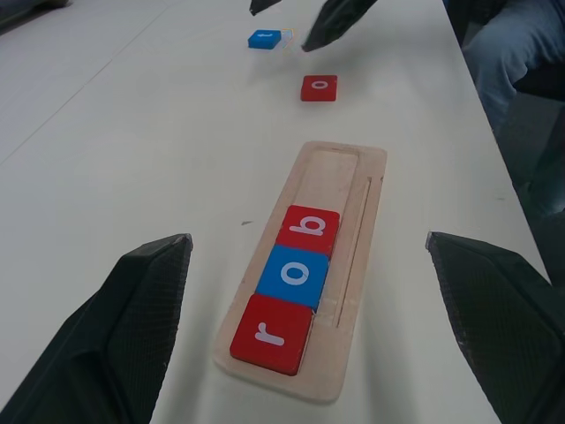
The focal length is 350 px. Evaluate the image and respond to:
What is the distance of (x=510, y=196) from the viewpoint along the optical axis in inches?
8.05

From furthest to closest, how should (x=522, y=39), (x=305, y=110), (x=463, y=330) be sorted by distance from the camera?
(x=522, y=39) > (x=305, y=110) > (x=463, y=330)

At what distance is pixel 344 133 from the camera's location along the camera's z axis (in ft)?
0.829

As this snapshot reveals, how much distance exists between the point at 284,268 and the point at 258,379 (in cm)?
4.5

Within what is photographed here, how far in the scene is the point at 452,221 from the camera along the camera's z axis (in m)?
0.194

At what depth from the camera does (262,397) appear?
13.8 centimetres

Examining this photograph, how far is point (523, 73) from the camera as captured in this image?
33.58 inches

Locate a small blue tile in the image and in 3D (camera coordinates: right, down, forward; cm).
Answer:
[264, 38], at (-1.8, -18.2, 36.1)

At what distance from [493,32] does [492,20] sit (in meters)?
0.037

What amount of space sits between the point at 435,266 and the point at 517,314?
3.5cm

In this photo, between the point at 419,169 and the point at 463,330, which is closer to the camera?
the point at 463,330

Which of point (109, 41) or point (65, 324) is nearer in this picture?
point (65, 324)

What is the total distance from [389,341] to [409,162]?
123 mm

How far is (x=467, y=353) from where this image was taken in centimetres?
8.4

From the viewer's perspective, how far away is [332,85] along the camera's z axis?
11.58 inches

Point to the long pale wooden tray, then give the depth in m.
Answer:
[354, 291], 0.149 m

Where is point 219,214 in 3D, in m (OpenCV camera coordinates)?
(-0.037, 0.000, 0.209)

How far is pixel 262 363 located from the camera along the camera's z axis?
12.6 centimetres

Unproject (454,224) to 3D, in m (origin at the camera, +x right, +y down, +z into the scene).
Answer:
(0.095, 0.006, 0.192)
